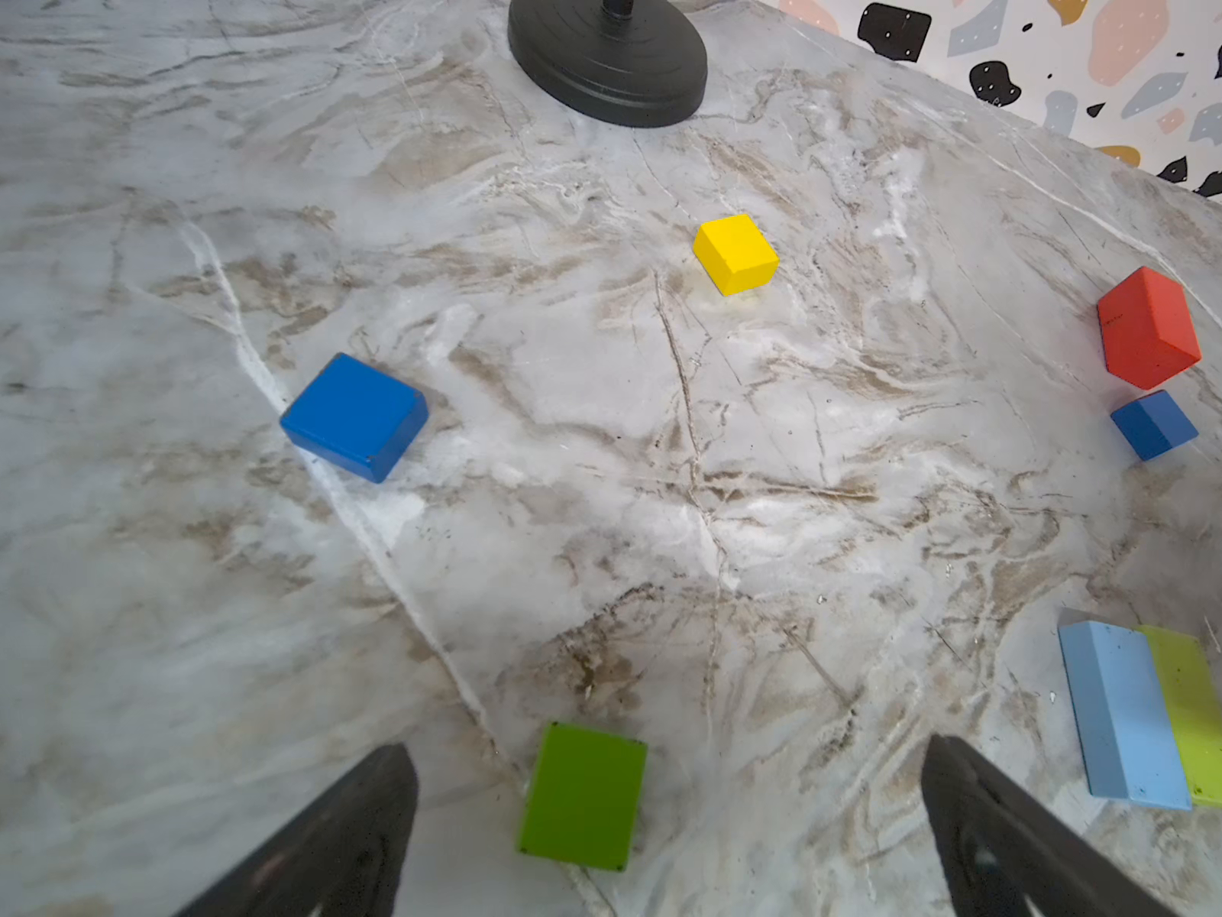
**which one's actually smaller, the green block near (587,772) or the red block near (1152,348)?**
the green block

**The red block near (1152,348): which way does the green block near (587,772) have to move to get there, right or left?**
right

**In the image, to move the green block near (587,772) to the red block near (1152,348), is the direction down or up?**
up

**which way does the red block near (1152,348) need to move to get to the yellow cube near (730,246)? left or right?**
left

